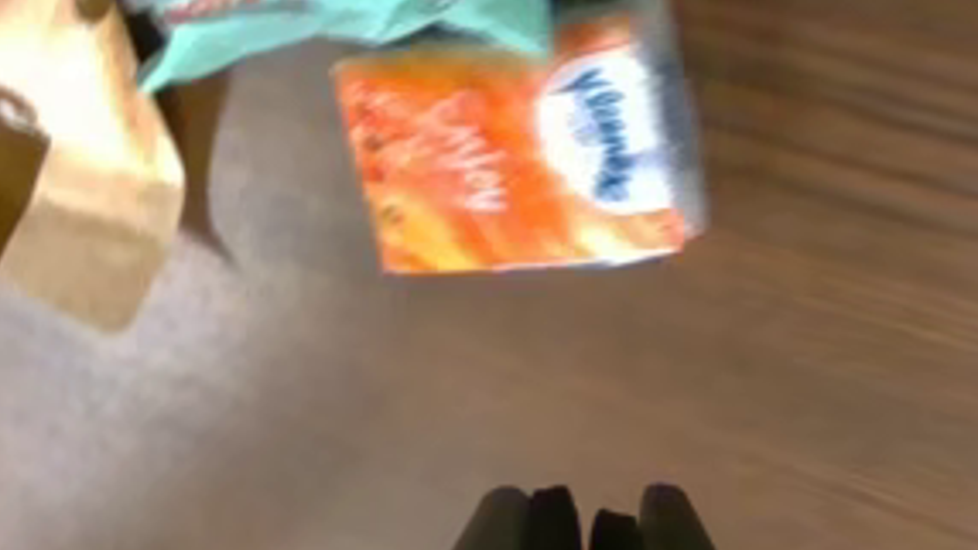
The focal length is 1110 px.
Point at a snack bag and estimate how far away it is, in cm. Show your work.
Position in the image: (524, 152)
Edge pixels: (362, 189), (689, 115)
Span in the image = √((689 - 362)² + (189 - 115)²) = 335 px
Actual span ≈ 7.7 cm
Depth = focal length × actual span / span in the image = 1110 × 7.7 / 335 = 25.5 cm
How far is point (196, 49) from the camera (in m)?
0.256
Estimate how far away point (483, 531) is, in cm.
8.2
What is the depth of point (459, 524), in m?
0.307
